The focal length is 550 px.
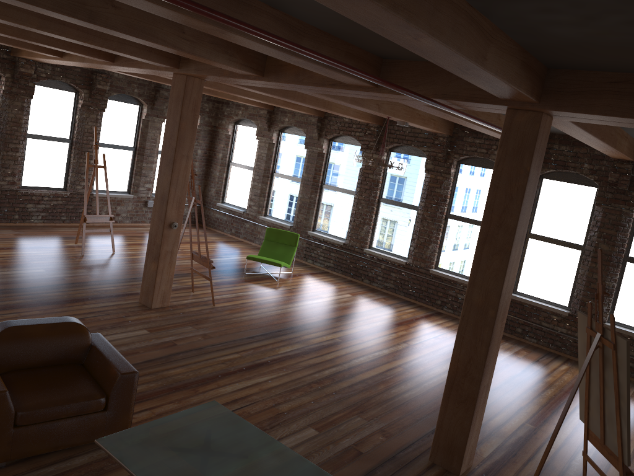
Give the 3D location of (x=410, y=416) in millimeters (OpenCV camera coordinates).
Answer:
(944, 2067, 5557)

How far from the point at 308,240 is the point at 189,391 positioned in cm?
671

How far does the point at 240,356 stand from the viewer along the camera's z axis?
20.6 ft

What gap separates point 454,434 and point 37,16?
5.51 metres

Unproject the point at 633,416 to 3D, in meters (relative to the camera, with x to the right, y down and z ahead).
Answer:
(3.84, 2.47, 6.67)

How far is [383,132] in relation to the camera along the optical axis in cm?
1063

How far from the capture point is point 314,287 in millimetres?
9963

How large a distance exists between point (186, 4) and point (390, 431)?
4229 mm

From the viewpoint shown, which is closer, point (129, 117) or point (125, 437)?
point (125, 437)

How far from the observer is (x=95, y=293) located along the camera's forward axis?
747 cm

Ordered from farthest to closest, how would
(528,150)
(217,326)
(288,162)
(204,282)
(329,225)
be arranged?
(288,162) > (329,225) > (204,282) > (217,326) > (528,150)

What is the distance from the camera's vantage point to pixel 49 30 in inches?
217

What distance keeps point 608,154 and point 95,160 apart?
8.08 meters

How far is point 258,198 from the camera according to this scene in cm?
1270

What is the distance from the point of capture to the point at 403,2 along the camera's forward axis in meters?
2.43

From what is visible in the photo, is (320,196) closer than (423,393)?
No

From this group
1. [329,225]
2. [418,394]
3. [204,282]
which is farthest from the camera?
[329,225]

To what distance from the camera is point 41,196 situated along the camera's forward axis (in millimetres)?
10675

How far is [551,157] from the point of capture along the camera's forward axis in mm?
8735

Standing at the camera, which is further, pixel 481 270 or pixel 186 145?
pixel 186 145

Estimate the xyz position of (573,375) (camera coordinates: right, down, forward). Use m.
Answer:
(3.63, 2.30, 7.75)

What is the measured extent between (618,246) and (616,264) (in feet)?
0.89

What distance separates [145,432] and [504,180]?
3.22 metres
